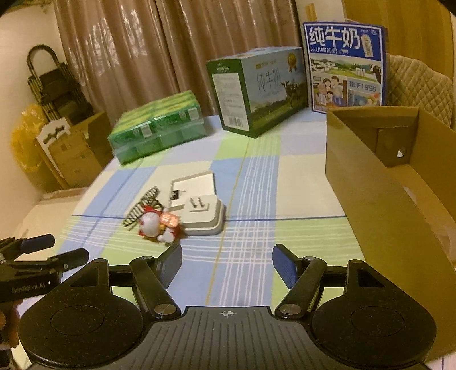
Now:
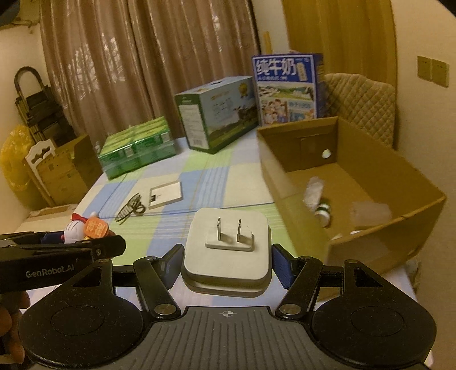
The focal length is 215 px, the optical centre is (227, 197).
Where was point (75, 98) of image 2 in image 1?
[93, 75]
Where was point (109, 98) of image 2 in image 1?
[130, 73]
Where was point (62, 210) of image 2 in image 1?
[75, 194]
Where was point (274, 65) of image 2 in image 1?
[332, 34]
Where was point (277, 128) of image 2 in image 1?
[351, 111]
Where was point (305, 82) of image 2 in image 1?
[370, 59]
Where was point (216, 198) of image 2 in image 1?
[265, 201]
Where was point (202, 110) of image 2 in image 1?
[243, 80]
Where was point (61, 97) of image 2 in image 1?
[79, 74]
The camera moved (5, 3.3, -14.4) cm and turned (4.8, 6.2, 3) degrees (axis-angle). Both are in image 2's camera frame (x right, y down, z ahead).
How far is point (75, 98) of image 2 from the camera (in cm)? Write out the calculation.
Match in image 1: (93, 75)
Lens distortion: too large to triangulate
Estimated depth ≈ 144.9 cm
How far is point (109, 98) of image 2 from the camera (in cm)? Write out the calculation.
Match in image 1: (130, 73)
Lens distortion: too large to triangulate
Estimated depth ≈ 147.4 cm
